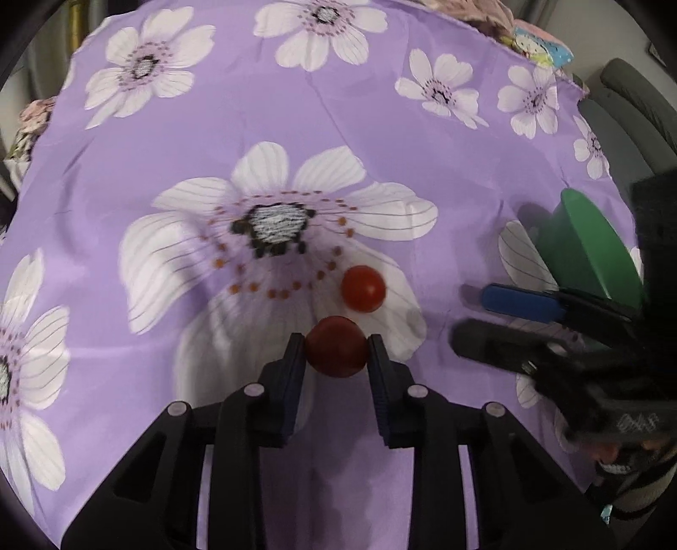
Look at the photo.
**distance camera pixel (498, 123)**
Pixel (498, 123) sits about 18.6 inches away.

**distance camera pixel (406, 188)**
Pixel (406, 188) sits about 8.3 inches away.

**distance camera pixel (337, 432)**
Pixel (337, 432) sits about 4.8 inches away.

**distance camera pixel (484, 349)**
Pixel (484, 349) sits about 3.7 inches away.

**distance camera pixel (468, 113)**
Pixel (468, 113) sits about 17.2 inches away.

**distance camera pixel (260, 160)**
Pixel (260, 160) sits about 8.4 inches away.

